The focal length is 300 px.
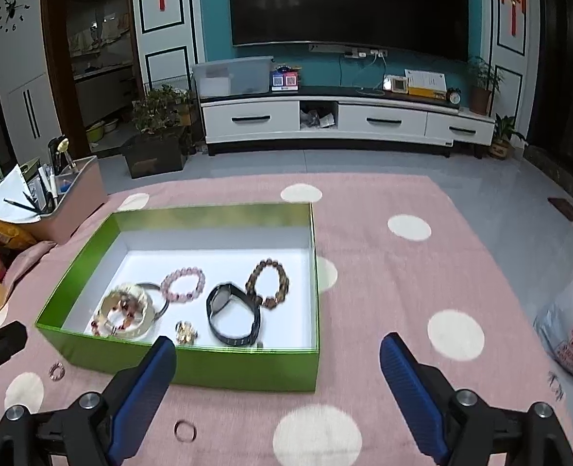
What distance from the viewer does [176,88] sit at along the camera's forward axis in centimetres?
187.1

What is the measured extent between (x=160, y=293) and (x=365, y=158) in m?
1.693

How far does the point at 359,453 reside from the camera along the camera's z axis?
18.7 centimetres

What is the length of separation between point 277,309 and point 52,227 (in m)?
0.432

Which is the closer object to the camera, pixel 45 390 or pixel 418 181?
pixel 45 390

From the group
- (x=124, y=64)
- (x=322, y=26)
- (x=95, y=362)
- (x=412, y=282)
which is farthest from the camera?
(x=124, y=64)

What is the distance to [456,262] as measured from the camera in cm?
36.9

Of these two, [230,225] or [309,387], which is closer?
[309,387]

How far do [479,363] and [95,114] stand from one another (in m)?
3.614

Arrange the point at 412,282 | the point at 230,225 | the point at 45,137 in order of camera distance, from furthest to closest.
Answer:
the point at 45,137
the point at 230,225
the point at 412,282

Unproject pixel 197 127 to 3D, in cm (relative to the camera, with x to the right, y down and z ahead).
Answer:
(-61.9, -75.1, 195.7)

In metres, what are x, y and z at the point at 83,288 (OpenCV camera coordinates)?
(-0.243, 0.061, 0.294)

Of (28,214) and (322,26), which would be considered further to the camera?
(322,26)

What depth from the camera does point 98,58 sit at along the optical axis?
2975 millimetres

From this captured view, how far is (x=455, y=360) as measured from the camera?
249mm

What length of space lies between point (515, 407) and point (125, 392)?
1.068 ft

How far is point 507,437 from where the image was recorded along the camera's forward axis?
0.161 feet

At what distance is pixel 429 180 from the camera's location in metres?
0.569

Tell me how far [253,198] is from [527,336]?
0.462m

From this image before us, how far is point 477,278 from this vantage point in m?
0.340

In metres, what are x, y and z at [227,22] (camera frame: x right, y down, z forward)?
(-0.386, -1.432, 1.629)

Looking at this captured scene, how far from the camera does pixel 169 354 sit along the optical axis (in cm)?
10.0

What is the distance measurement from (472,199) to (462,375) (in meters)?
1.495
